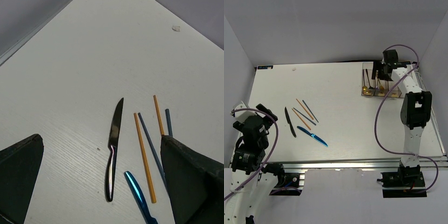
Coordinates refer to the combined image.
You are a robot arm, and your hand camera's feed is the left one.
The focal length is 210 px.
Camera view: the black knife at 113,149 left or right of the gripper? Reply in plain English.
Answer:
From what I can see, right.
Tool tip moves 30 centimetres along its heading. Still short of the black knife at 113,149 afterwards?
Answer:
nope
